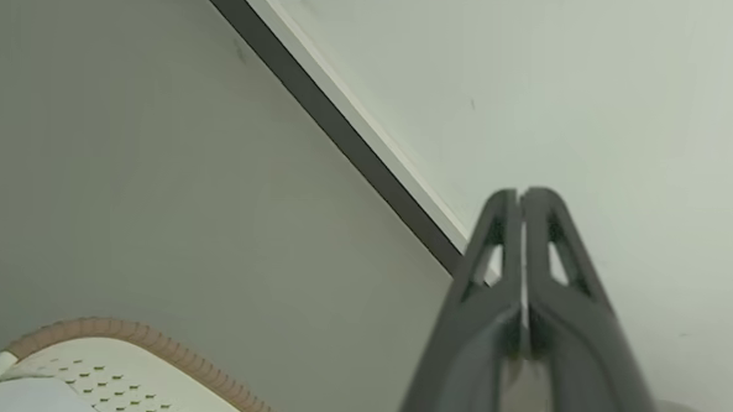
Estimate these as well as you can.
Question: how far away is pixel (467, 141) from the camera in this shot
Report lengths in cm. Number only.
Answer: 75.1

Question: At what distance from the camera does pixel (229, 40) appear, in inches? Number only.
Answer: 29.4

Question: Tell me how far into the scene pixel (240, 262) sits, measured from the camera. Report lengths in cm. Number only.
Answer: 66.2

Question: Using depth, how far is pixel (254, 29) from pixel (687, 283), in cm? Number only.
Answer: 65.8

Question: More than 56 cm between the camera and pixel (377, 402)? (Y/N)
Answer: Y

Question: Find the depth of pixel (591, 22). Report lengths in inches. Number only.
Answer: 23.5

